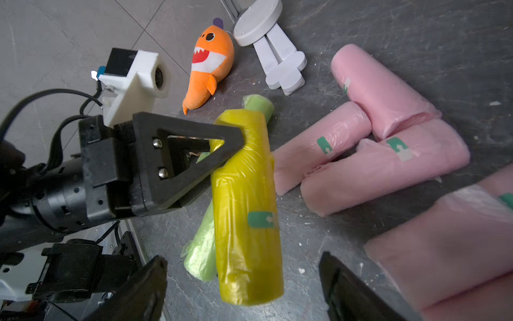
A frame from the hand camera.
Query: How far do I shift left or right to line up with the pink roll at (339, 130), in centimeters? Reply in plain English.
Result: Relative to the jaws, the side-to-side position of the pink roll at (339, 130) is 10.6 centimeters to the right.
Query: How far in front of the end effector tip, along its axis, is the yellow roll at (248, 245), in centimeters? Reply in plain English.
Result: Along the gripper's pointing direction, the yellow roll at (248, 245) lies ahead of the fingertips by 2.1 centimeters.
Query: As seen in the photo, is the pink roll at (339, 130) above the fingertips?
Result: Yes.
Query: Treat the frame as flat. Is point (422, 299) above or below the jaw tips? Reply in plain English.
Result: Point (422, 299) appears below the jaw tips in the frame.
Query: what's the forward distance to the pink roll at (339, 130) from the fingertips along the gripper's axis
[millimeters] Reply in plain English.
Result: Along the gripper's pointing direction, the pink roll at (339, 130) lies ahead of the fingertips by 140 millimeters.
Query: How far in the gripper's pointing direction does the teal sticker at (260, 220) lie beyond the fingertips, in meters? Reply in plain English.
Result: The fingertips would come level with the teal sticker at (260, 220) after a forward move of 0.033 meters.
